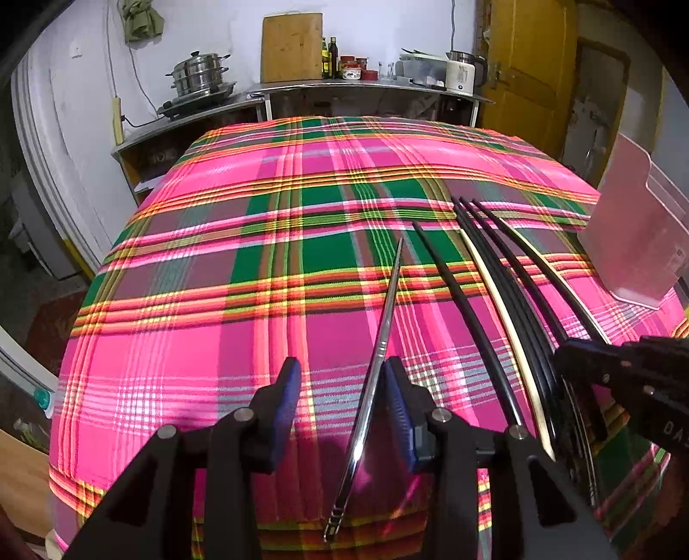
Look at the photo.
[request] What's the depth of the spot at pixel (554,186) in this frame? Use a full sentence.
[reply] The spot at pixel (554,186) appears at a camera distance of 281 mm.
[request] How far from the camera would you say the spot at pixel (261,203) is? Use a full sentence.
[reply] In camera coordinates, the spot at pixel (261,203) has a depth of 217 mm.
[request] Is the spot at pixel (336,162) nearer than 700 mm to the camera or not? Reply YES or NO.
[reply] YES
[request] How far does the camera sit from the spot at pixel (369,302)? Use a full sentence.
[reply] From the lens, the spot at pixel (369,302) is about 150 mm away.
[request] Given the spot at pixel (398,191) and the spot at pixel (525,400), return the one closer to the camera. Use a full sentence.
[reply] In the comparison between the spot at pixel (398,191) and the spot at pixel (525,400), the closer to the camera is the spot at pixel (525,400).
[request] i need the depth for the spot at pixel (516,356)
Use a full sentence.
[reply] Seen from the camera, the spot at pixel (516,356) lies at a depth of 124 mm.
